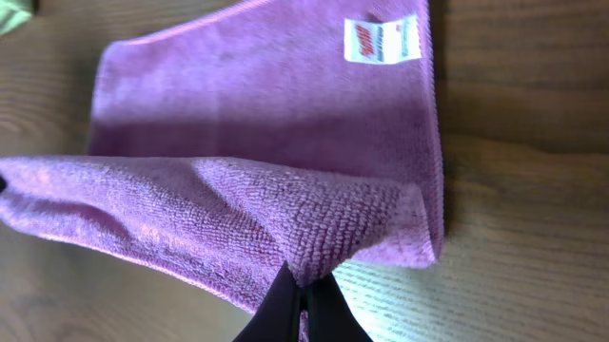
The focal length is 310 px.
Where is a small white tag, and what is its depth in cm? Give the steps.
Location: (379, 43)
Opposite edges: (345, 43), (419, 38)
Span in pixels = sqrt((419 - 345)^2 + (43 - 38)^2) = 74 px
Actual span: about 3.8 cm
Distance from the camera = focal length * actual span / span in pixels = 310 * 3.8 / 74 = 15.9 cm
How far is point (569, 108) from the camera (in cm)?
12.1
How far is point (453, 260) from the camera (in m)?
0.140
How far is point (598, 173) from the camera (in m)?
0.116
